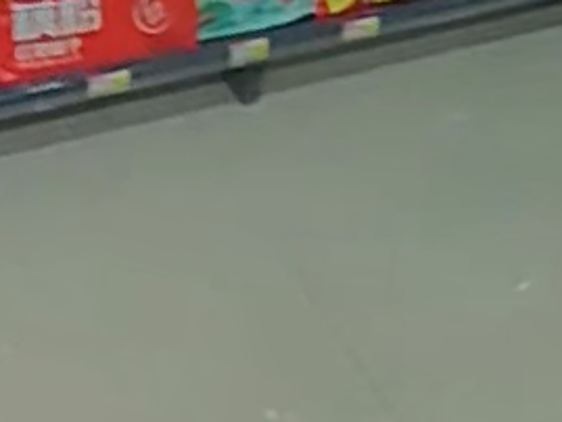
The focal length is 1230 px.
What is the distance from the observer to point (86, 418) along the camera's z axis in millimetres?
2103

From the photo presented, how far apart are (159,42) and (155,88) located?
0.133 m

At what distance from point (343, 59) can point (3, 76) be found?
760 millimetres

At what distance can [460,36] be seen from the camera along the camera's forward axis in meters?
2.643

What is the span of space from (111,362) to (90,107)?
0.457 metres

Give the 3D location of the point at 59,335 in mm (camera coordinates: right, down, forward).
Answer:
(-386, 219, 2142)

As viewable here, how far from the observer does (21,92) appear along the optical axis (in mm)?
1876

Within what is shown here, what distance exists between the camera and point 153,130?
217.3 centimetres

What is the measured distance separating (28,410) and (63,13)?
0.695 m

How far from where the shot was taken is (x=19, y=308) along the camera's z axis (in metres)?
2.102

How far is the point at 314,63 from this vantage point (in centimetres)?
232.1

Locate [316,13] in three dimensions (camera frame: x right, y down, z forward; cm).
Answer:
(6.2, -34.8, 219.5)

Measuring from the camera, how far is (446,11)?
248.5 cm

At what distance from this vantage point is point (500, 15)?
266.2cm

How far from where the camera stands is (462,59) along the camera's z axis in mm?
2658

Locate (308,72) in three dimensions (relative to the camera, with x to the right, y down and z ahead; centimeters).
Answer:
(5.0, -26.0, 232.9)
